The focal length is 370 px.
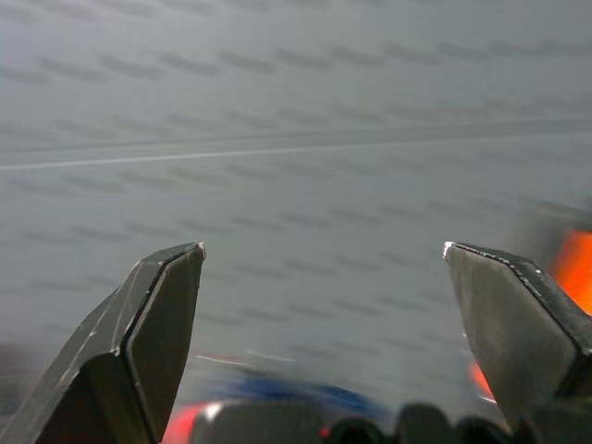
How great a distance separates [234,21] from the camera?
0.199m

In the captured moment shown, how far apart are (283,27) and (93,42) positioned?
0.337ft

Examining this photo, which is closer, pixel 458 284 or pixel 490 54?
pixel 458 284

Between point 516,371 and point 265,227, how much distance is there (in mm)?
187

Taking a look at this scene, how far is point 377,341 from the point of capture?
0.293 metres

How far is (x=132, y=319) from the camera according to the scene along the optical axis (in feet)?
0.217

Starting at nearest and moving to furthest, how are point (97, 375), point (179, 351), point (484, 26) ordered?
point (97, 375) → point (179, 351) → point (484, 26)

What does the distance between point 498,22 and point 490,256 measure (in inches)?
7.62

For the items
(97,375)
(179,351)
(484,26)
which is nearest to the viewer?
(97,375)

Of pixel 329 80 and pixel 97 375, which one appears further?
pixel 329 80

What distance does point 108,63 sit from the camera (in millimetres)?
199

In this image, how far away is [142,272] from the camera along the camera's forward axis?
7.9cm

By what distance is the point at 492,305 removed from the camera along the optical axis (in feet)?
0.272

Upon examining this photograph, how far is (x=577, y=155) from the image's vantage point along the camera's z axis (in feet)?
0.814

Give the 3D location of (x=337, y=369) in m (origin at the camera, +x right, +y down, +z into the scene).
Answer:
(0.034, 0.120, 0.297)

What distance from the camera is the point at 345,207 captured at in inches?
9.78

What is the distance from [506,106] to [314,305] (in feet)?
0.615

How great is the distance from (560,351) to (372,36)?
19.6 centimetres

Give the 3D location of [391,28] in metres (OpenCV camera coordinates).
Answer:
(0.055, -0.113, 0.208)

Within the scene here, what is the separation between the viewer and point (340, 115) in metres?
0.224

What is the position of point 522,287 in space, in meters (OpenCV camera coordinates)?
(0.046, 0.013, 0.074)

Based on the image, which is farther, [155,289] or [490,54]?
[490,54]

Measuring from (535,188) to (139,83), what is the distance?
0.878ft
